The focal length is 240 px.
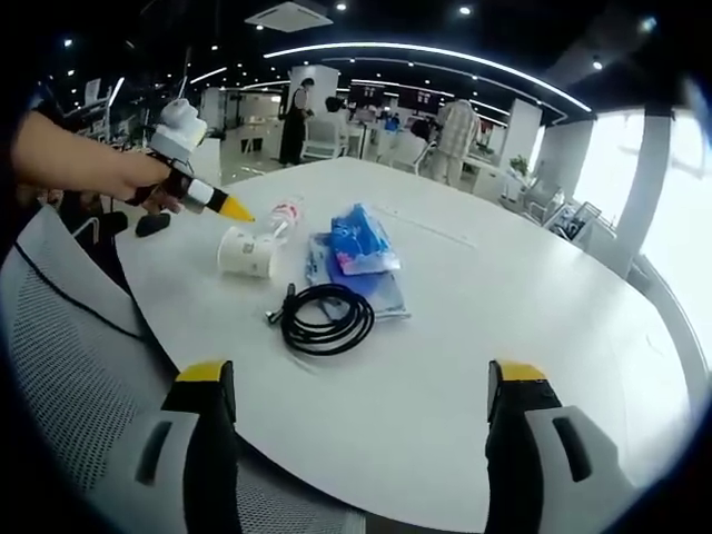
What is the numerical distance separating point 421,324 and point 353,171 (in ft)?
2.61

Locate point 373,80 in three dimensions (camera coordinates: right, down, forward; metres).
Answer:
(0.337, -4.523, 4.541)

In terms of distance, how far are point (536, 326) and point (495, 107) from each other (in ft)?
19.91

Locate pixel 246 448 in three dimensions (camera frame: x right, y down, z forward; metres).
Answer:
(-0.102, 0.169, 0.142)

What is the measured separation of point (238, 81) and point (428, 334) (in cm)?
722.3

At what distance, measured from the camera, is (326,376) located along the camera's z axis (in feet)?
0.75

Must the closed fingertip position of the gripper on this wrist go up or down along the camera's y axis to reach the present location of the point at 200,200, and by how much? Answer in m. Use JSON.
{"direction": "up", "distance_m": 0.130}

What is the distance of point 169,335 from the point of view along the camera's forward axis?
214mm

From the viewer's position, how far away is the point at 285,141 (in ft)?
10.59

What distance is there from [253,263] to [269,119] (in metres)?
5.75

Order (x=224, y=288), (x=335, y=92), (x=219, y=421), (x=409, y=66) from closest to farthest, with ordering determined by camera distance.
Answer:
(x=219, y=421), (x=224, y=288), (x=409, y=66), (x=335, y=92)

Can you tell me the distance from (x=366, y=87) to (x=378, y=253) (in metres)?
3.70

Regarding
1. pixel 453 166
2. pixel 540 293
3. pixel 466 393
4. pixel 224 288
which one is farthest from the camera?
pixel 453 166

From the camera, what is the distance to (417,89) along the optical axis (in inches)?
99.04

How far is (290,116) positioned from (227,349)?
3726mm

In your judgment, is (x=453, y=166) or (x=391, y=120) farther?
(x=391, y=120)

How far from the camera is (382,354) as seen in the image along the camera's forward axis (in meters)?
0.26

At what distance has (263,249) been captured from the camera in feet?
1.02

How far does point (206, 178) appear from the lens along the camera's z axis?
67.29 inches

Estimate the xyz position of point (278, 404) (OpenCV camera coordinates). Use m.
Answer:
(-0.080, 0.140, 0.190)

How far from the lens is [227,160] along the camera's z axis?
366.1 centimetres

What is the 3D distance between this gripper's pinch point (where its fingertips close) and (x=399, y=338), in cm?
16.7

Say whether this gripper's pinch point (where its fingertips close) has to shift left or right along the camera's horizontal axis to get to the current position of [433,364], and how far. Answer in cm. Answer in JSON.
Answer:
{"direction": "right", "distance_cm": 7.8}

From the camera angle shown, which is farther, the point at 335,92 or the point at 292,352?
the point at 335,92

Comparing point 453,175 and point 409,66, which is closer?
point 453,175

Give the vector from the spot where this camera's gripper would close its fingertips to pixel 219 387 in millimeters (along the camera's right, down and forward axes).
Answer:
(-66, -6, -57)

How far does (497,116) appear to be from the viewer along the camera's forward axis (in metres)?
4.03
